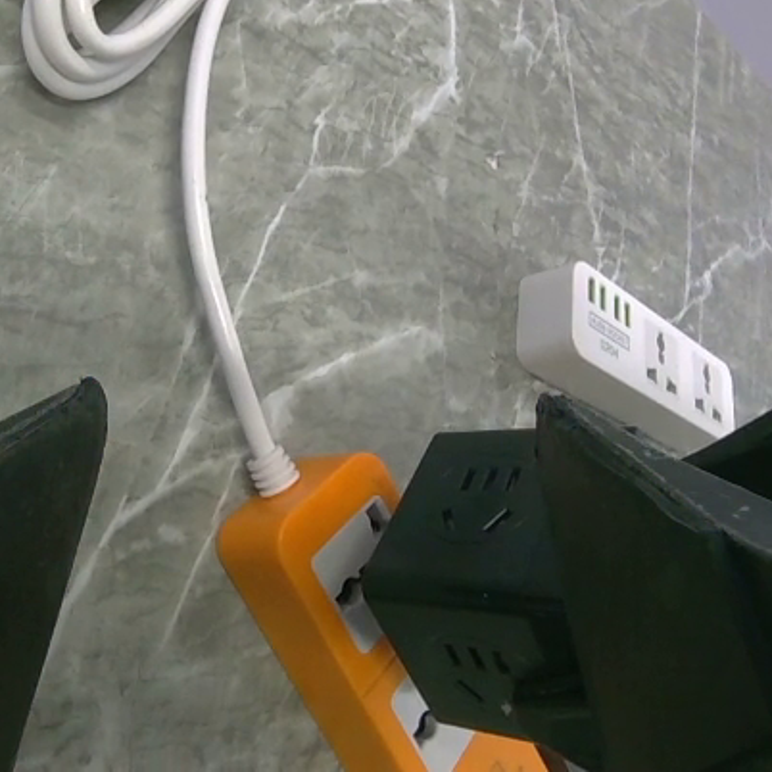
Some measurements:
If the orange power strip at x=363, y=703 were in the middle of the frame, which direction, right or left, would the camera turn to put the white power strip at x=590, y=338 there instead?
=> right
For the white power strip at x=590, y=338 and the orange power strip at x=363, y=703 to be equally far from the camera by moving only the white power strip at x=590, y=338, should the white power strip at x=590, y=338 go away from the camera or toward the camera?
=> toward the camera
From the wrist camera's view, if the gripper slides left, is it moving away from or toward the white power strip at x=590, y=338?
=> away from
